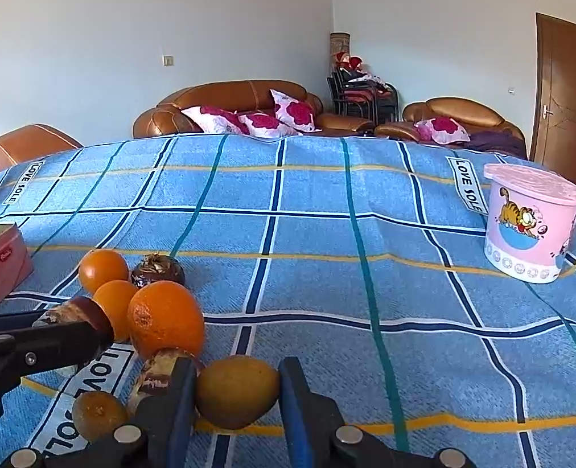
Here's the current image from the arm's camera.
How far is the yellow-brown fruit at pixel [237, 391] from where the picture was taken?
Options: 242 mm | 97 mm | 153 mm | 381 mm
97 mm
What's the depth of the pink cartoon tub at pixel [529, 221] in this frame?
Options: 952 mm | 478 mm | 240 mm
240 mm
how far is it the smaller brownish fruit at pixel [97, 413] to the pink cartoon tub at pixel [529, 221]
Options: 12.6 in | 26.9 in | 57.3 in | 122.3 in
12.6 in
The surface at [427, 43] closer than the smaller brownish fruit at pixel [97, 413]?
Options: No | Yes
No
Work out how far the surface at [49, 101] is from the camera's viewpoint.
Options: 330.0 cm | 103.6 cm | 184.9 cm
184.9 cm
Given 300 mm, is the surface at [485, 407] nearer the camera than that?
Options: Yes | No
Yes
